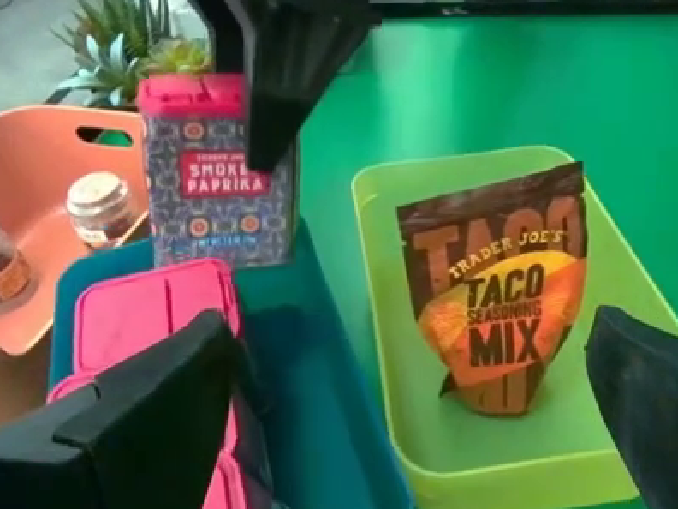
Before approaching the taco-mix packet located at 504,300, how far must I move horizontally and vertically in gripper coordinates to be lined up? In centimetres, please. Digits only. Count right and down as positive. [+5.0, +4.7]
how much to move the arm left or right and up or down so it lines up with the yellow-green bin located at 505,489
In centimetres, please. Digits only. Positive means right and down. [+4.5, +10.2]
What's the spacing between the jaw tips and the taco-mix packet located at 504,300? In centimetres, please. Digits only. 13.3
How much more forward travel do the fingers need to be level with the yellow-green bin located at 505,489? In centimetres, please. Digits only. 6.7
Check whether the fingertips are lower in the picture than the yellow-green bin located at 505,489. no
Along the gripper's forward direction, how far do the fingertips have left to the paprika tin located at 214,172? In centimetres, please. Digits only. 12.8
